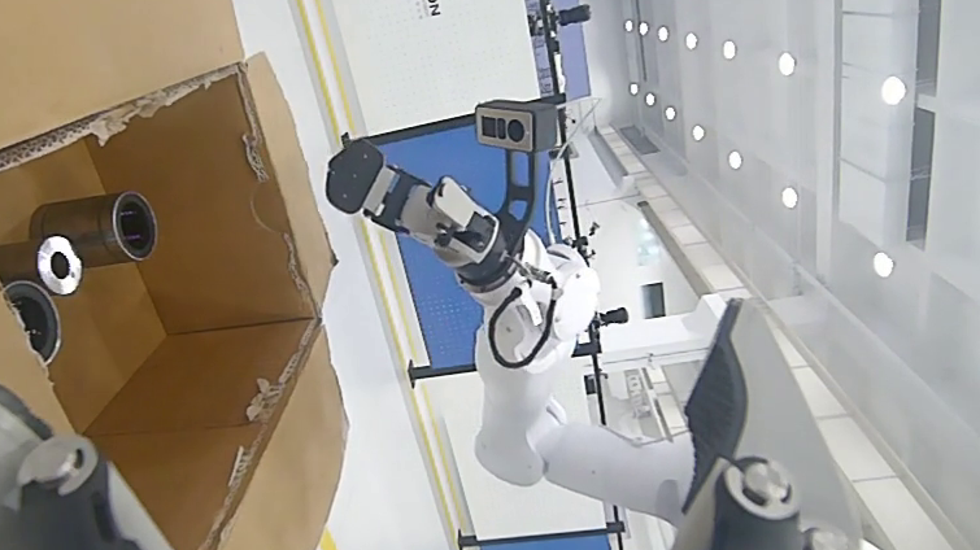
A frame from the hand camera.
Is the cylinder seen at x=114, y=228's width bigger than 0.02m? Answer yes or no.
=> Yes.
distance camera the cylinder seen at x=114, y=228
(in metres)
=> 0.436m.
